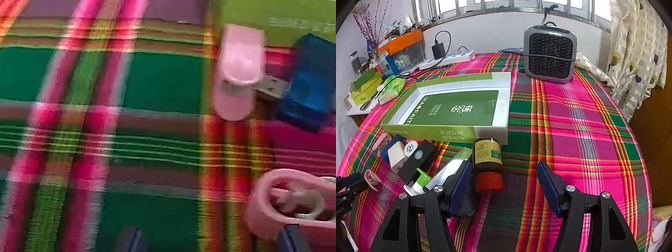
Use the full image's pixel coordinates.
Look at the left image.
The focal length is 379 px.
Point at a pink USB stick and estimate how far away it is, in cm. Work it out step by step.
Pixel: (239, 70)
Edges: (214, 68), (261, 79)
Apparent size = sqrt((261 - 214)^2 + (79 - 68)^2) = 48 px
Real size ≈ 1.9 cm
Distance = focal length * real size / apparent size = 379 * 1.9 / 48 = 15.0 cm
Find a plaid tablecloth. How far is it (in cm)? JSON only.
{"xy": [15, 113], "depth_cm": 15.2}
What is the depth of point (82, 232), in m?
0.13
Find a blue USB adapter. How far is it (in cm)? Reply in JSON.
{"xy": [309, 82], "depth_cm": 16.2}
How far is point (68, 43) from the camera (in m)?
0.18
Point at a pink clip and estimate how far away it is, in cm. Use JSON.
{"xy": [300, 206], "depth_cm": 13.3}
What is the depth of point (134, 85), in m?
0.17
